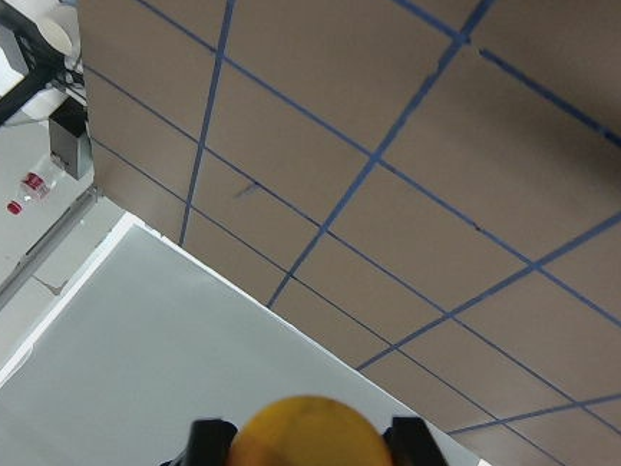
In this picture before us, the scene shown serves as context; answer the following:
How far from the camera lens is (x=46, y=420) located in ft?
7.58

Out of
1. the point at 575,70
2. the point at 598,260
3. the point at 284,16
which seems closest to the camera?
the point at 575,70

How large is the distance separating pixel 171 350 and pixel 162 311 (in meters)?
0.15

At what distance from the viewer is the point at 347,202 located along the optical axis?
96.9 cm

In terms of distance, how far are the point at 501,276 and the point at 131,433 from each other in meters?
1.80

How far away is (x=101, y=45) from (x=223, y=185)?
0.30 metres

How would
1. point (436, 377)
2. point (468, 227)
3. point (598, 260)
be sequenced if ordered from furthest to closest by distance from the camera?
1. point (436, 377)
2. point (468, 227)
3. point (598, 260)

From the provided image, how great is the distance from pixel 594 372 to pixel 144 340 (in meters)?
1.79

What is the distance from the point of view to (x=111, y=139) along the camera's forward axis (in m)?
1.23

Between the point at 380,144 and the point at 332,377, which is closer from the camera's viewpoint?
the point at 380,144

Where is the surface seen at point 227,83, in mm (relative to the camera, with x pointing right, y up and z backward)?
(-112, 201, -889)

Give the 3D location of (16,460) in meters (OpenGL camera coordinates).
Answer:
(-1.018, -0.792, -2.257)

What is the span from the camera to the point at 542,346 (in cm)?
100.3

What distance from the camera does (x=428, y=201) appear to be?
86.6 cm

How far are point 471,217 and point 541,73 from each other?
0.26 m

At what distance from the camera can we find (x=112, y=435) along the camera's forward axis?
2329 mm

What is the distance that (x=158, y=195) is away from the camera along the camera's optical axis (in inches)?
51.99

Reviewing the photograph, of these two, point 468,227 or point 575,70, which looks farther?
point 468,227

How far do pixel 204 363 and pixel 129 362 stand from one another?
0.894 feet

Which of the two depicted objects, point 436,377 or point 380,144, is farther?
point 436,377

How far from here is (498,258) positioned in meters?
0.89

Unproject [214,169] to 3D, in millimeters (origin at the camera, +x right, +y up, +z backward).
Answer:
(-160, 106, -1104)

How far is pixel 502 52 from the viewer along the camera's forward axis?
624 mm
